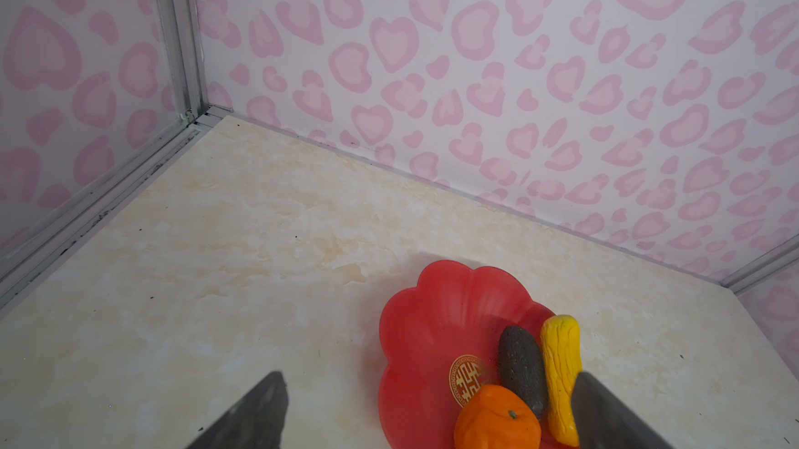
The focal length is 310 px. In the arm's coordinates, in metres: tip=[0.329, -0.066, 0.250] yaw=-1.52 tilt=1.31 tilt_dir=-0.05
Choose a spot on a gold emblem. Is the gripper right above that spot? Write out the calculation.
Gold emblem: pixel (469, 377)
Where the gripper would land: below the image
Offset right in the image: about 0.143 m
Offset up in the image: about 0.107 m
Image right, in the arm's axes = (cos(yaw), sin(yaw)) = (cos(-1.52), sin(-1.52)) = (0.051, -0.999)
Image up, in the arm's axes = (-sin(yaw), cos(yaw)) = (0.999, 0.051)
Move = offset right * image right + offset up * image up = 0.143 * (0.051, -0.999) + 0.107 * (0.999, 0.051) = (0.114, -0.137) m
New position = tip + move = (0.329, -0.066) + (0.114, -0.137) = (0.443, -0.203) m
Length of the move = sqrt(0.114^2 + (-0.137)^2) = 0.178 m
Lined up (within 0.02 m)? 0.178 >= 0.02, so no
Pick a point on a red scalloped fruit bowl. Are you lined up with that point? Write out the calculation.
Red scalloped fruit bowl: pixel (445, 320)
Where the gripper would land: below the image
Offset right in the image: about 0.113 m
Offset up in the image: about 0.165 m
Image right, in the arm's axes = (cos(yaw), sin(yaw)) = (cos(-1.52), sin(-1.52)) = (0.051, -0.999)
Image up, in the arm's axes = (-sin(yaw), cos(yaw)) = (0.999, 0.051)
Move = offset right * image right + offset up * image up = 0.113 * (0.051, -0.999) + 0.165 * (0.999, 0.051) = (0.171, -0.104) m
New position = tip + move = (0.329, -0.066) + (0.171, -0.104) = (0.500, -0.170) m
Length of the move = sqrt(0.171^2 + (-0.104)^2) = 0.200 m
Lined up (within 0.02 m)? 0.200 >= 0.02, so no
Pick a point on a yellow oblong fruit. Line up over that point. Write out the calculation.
Yellow oblong fruit: pixel (560, 329)
Where the gripper would land: below the image
Offset right in the image: about 0.222 m
Offset up in the image: about 0.137 m
Image right, in the arm's axes = (cos(yaw), sin(yaw)) = (cos(-1.52), sin(-1.52)) = (0.051, -0.999)
Image up, in the arm's axes = (-sin(yaw), cos(yaw)) = (0.999, 0.051)
Move = offset right * image right + offset up * image up = 0.222 * (0.051, -0.999) + 0.137 * (0.999, 0.051) = (0.148, -0.215) m
New position = tip + move = (0.329, -0.066) + (0.148, -0.215) = (0.477, -0.281) m
Length of the move = sqrt(0.148^2 + (-0.215)^2) = 0.261 m
Lined up already (within 0.02 m)? 0.261 >= 0.02, so no
